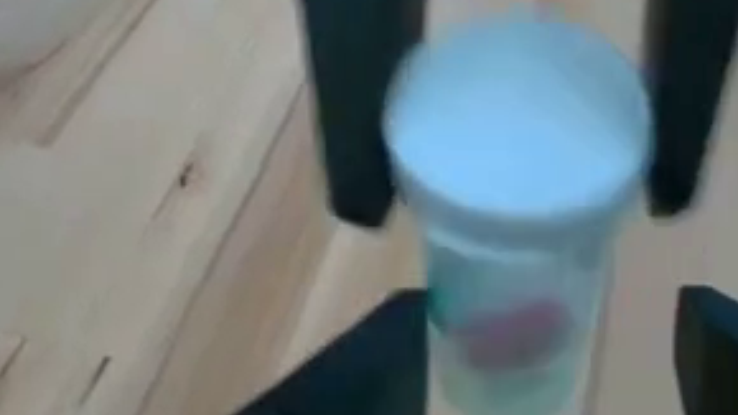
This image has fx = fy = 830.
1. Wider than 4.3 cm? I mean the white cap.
no
